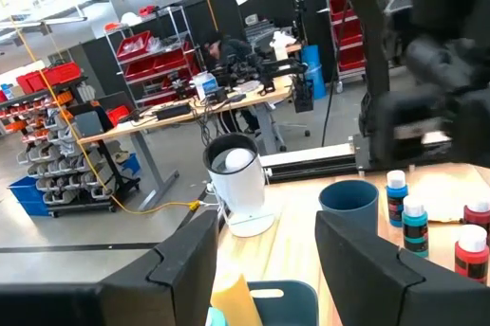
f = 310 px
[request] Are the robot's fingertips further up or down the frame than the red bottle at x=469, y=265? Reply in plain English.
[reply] In the frame, the robot's fingertips appear further up.
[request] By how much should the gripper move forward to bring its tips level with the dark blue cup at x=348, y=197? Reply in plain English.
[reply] Depth-wise, along the approach, the dark blue cup at x=348, y=197 lies in front of the fingers by 34.7cm.
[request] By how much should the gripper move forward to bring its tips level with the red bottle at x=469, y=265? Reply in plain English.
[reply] Depth-wise, along the approach, the red bottle at x=469, y=265 lies in front of the fingers by 20.9cm.
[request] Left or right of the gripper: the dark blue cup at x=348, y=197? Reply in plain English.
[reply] To grasp the dark blue cup at x=348, y=197, the jaws have to slide right.
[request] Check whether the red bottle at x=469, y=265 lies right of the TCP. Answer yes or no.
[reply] Yes
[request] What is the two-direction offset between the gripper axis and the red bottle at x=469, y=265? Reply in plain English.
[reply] In the tool frame, pointing the fingers straight at the red bottle at x=469, y=265 calls for a shift of 26.3cm right and 17.3cm down.
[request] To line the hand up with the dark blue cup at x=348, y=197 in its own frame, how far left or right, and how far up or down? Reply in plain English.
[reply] The sideways and vertical offset from the gripper's axis to the dark blue cup at x=348, y=197 is 15.9cm right and 14.6cm down.
